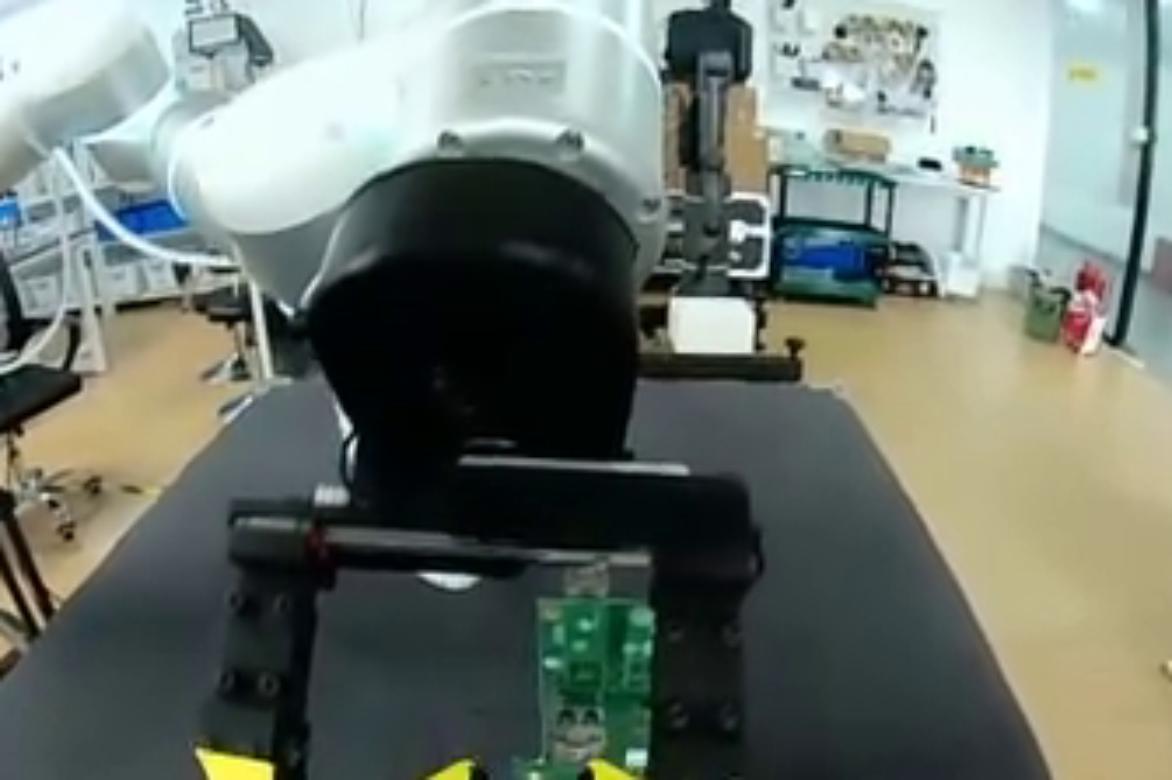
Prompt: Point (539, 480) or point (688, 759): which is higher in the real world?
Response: It's point (539, 480).

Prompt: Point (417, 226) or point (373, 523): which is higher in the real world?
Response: Point (417, 226) is higher.

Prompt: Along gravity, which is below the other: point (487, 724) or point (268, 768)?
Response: It's point (487, 724).

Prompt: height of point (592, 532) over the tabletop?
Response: It's 0.215 m up.

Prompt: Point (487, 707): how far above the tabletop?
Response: It's 0.000 m up.

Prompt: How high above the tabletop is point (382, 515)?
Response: Its height is 0.216 m.

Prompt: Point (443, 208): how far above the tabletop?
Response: Its height is 0.293 m.

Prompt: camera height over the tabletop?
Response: It's 0.311 m up.

